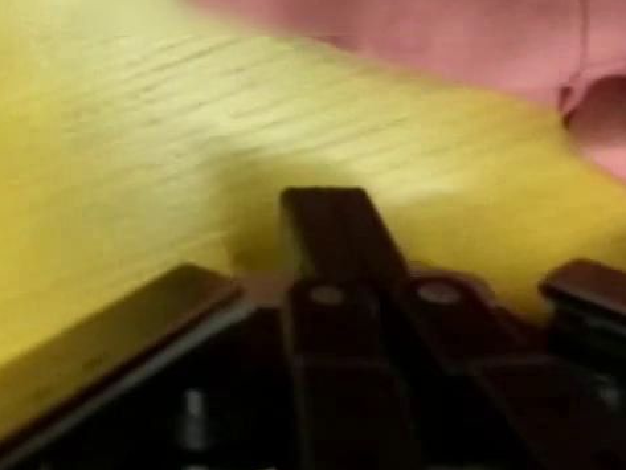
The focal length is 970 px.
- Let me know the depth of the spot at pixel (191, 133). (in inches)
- about 9.4 inches
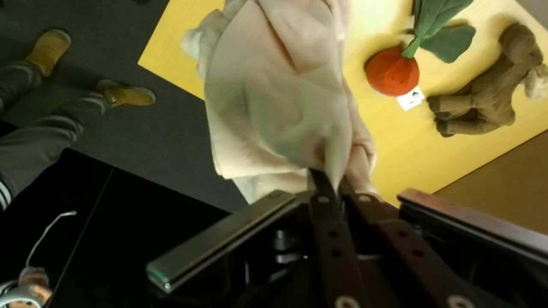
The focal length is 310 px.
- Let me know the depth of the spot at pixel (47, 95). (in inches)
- about 64.4 inches
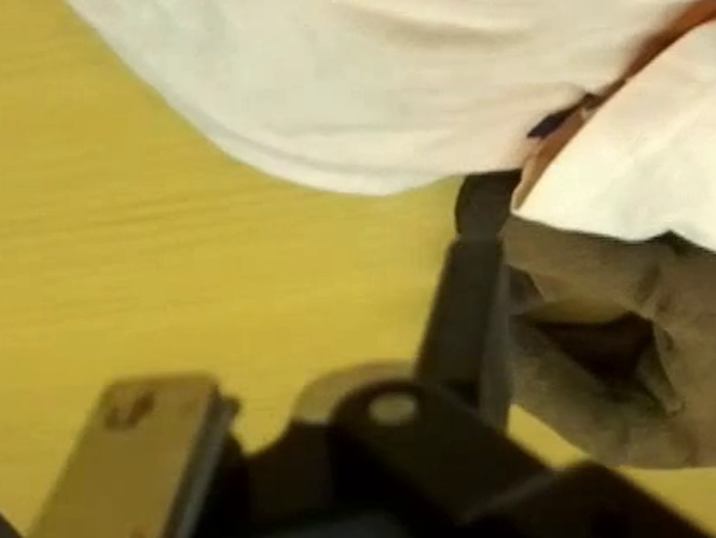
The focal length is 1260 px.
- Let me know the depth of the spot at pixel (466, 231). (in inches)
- about 15.3 inches
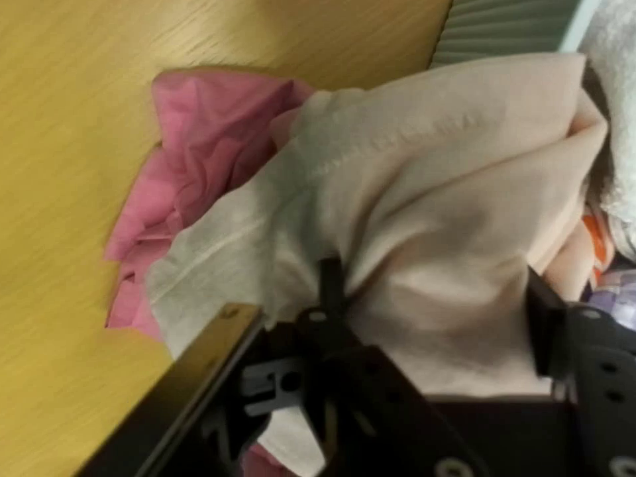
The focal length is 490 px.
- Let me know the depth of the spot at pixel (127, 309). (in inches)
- about 13.4 inches
